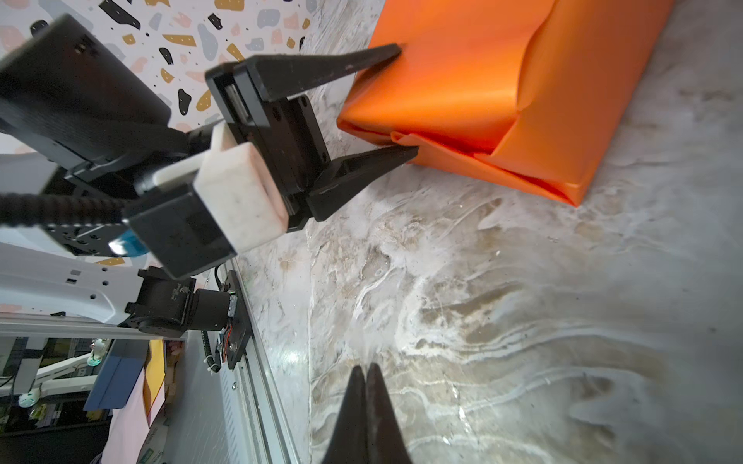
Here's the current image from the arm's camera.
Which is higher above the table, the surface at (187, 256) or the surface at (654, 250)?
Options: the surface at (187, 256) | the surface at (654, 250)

the surface at (187, 256)

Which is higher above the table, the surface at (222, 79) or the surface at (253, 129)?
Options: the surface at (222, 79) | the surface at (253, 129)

the surface at (222, 79)

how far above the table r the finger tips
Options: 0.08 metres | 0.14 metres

0.08 metres

